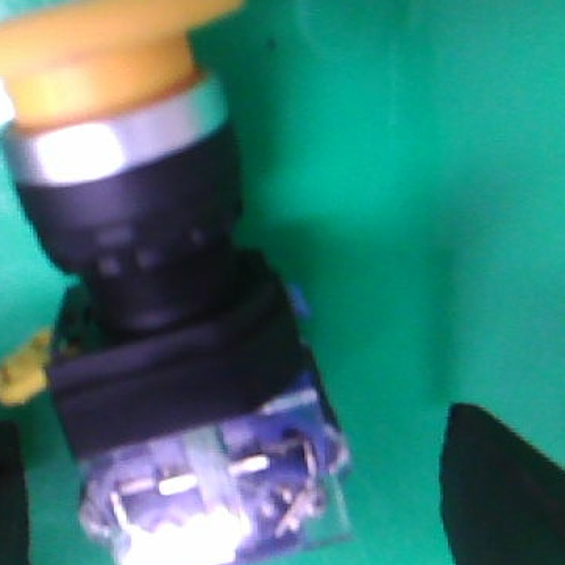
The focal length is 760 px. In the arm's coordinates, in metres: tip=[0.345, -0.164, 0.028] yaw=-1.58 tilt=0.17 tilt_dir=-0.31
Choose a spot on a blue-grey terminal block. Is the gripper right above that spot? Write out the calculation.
Blue-grey terminal block: at (219, 509)
Going straight down, the gripper lands at: (243, 473)
Offset right in the picture ≈ -0.004 m
Offset up in the picture ≈ 0.000 m
Picture right, in the arm's axes = (cos(yaw), sin(yaw)) = (cos(-1.58), sin(-1.58)) = (-0.009, -1.000)
Picture up, in the arm's axes = (-sin(yaw), cos(yaw)) = (1.000, -0.009)
Move = offset right × picture right + offset up × picture up = -0.004 × (-0.009, -1.000) + 0.000 × (1.000, -0.009) = (0.000, 0.004) m
New position = tip + move = (0.345, -0.164) + (0.000, 0.004) = (0.345, -0.160) m
Distance to move = √(0.000² + 0.004²) = 0.004 m
Lined up (within 0.02 m)? 0.004 < 0.02, so yes
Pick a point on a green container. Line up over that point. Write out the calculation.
Green container: at (547, 158)
Going straight down, the gripper lands at: (243, 473)
Offset right in the picture ≈ 0.053 m
Offset up in the picture ≈ 0.044 m
Picture right, in the arm's axes = (cos(yaw), sin(yaw)) = (cos(-1.58), sin(-1.58)) = (-0.009, -1.000)
Picture up, in the arm's axes = (-sin(yaw), cos(yaw)) = (1.000, -0.009)
Move = offset right × picture right + offset up × picture up = 0.053 × (-0.009, -1.000) + 0.044 × (1.000, -0.009) = (0.044, -0.053) m
New position = tip + move = (0.345, -0.164) + (0.044, -0.053) = (0.389, -0.217) m
Distance to move = √(0.044² + (-0.053)²) = 0.069 m
Lined up to begin with (within 0.02 m)? 0.069 ≥ 0.02, so no
